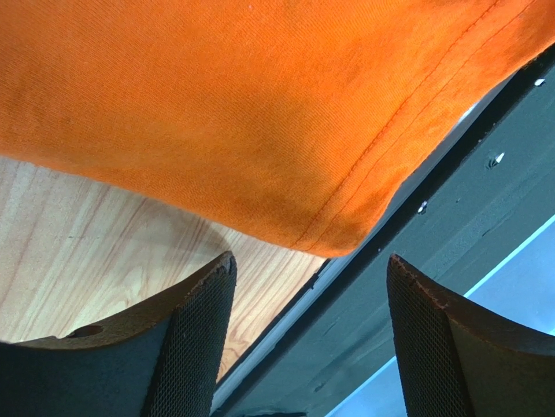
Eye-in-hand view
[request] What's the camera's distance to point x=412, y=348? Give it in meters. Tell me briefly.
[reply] Close to 0.103 meters.
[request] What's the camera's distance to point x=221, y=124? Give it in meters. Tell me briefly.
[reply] Close to 0.104 meters.
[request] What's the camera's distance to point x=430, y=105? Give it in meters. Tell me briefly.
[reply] Close to 0.118 meters.
